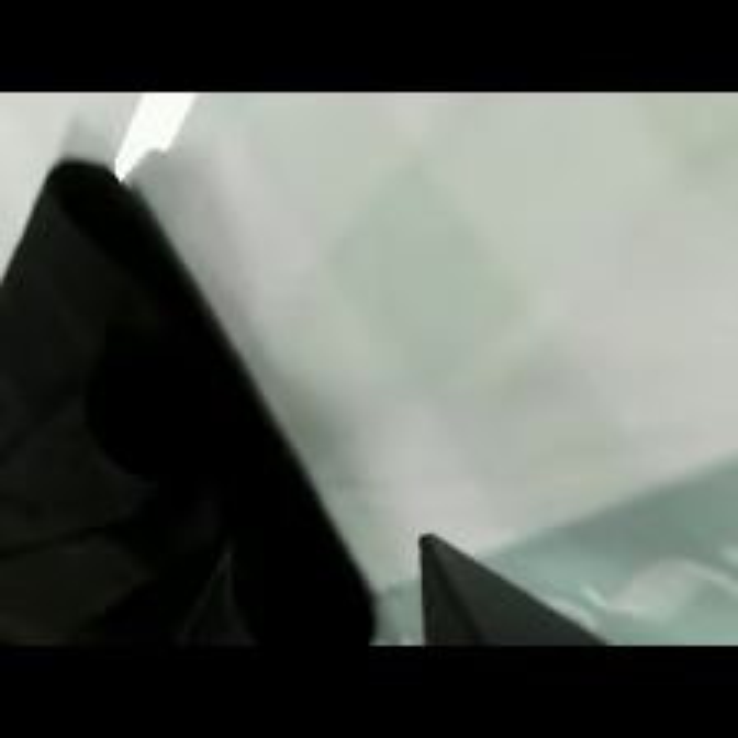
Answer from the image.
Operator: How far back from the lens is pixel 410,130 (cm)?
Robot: Approximately 16.3 cm.
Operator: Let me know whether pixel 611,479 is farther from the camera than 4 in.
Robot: Yes.
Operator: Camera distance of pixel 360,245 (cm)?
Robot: Approximately 18.6 cm.
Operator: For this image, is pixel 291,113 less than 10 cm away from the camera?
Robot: No.
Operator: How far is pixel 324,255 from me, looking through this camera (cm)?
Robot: Approximately 19.6 cm.
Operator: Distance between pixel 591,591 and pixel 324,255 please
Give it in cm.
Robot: Approximately 10.6 cm.
